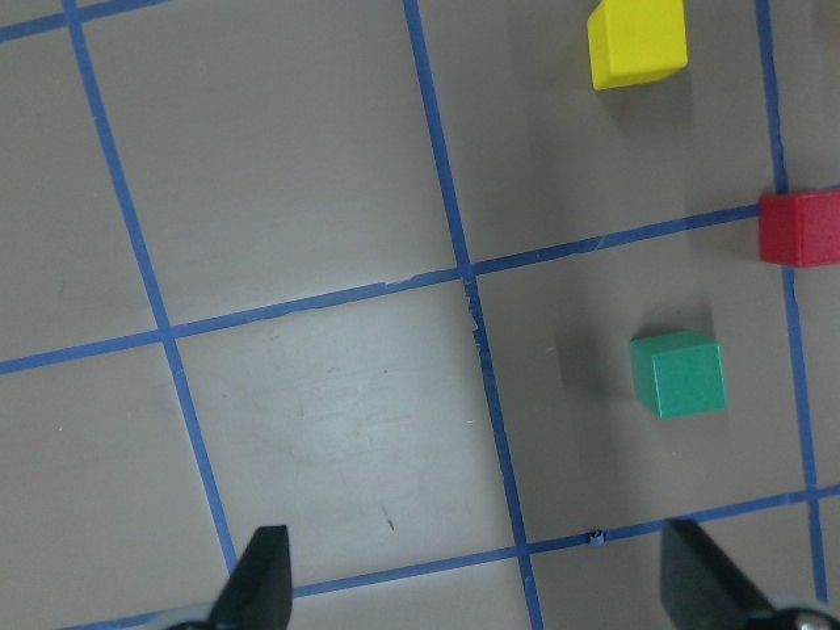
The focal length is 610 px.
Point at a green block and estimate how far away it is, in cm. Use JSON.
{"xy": [677, 366], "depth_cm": 43.0}
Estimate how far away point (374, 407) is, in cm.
48.9
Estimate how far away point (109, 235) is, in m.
0.467
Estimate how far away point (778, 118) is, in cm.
44.7
